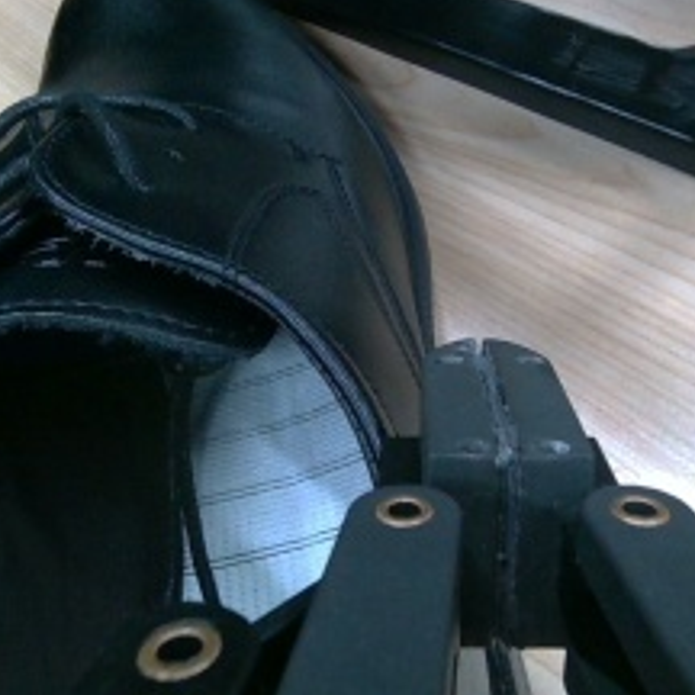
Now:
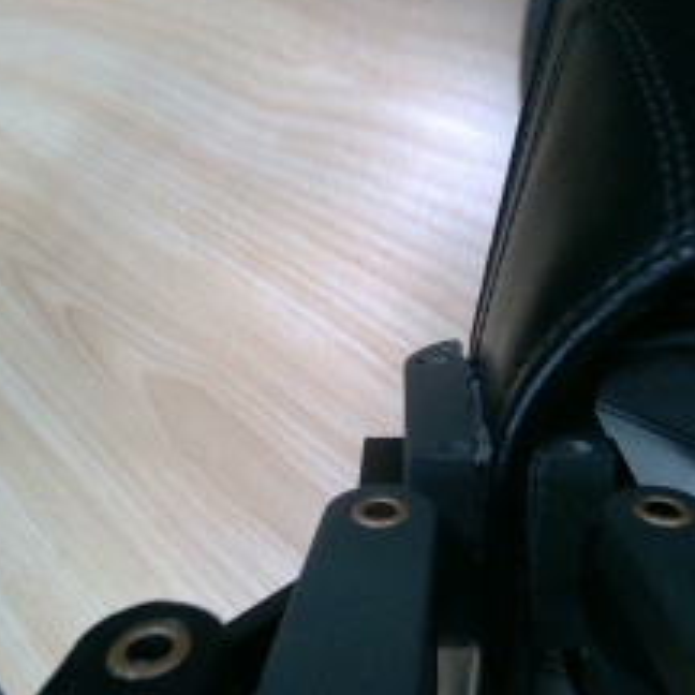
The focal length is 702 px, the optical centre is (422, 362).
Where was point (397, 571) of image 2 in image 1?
on the gripper
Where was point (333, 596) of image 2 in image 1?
on the gripper
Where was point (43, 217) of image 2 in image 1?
out of view
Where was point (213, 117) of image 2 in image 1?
out of view
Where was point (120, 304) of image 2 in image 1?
out of view
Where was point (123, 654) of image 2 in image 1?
on the gripper
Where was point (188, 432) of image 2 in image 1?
out of view
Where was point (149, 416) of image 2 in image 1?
out of view
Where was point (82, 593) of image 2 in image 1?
out of view
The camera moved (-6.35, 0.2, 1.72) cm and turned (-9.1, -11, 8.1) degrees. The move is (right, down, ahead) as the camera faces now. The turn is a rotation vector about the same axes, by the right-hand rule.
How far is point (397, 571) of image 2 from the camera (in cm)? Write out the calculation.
Same point in image 1: it moves with the camera, so can't triangulate
Depth by eye ≈ 6.4 cm
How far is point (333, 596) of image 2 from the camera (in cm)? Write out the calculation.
Same point in image 1: it moves with the camera, so can't triangulate
Depth by eye ≈ 6.1 cm
